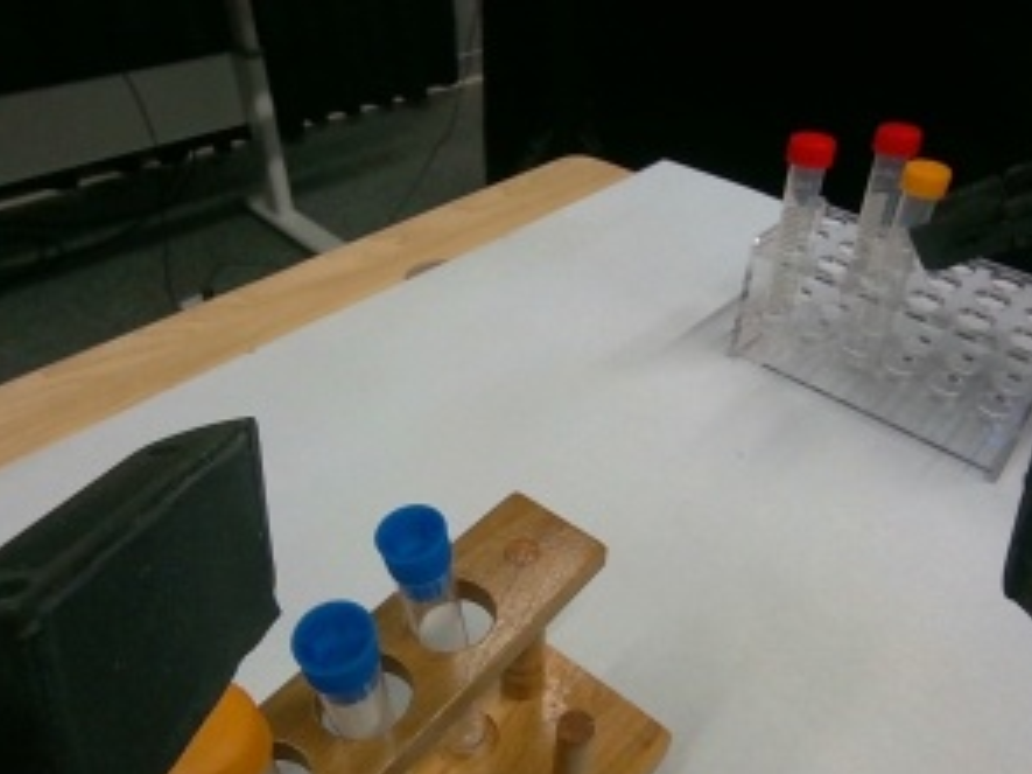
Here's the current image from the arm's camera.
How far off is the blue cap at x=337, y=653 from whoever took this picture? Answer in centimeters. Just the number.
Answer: 14.9
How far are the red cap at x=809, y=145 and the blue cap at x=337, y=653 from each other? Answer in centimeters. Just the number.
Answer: 31.8
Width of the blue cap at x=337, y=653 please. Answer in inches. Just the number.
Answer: 0.6
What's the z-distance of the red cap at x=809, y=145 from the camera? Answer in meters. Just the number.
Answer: 0.359
